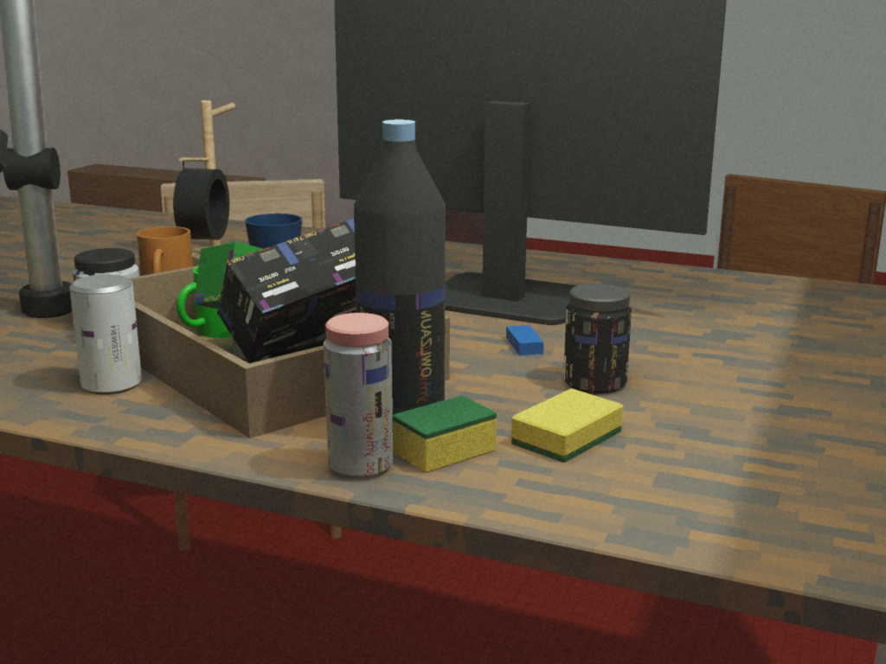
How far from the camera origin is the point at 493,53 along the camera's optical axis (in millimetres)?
1409

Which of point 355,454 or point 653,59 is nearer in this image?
point 355,454

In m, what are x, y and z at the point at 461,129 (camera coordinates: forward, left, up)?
(1.461, -0.026, 0.281)

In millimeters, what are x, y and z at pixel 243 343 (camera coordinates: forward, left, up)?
(1113, 210, -12)

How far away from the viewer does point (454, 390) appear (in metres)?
1.183

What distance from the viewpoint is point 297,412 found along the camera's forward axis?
1.088 metres

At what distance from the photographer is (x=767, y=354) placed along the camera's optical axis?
129.8 centimetres

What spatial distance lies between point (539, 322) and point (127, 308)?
53.7 cm

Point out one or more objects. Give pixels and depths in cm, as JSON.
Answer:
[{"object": "can", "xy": [105, 334], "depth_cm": 114.2}]

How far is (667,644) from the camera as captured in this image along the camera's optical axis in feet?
7.461

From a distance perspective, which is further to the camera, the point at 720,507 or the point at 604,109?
the point at 604,109

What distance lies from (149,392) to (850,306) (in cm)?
96.0

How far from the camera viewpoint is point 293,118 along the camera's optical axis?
5.471 m

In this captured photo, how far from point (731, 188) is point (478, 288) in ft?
5.164

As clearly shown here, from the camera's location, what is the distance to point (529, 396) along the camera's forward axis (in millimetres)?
1167

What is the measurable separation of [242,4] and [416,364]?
14.511 ft

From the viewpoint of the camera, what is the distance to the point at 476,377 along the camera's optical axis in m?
1.221

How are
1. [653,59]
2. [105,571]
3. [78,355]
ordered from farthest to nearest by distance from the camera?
1. [105,571]
2. [653,59]
3. [78,355]
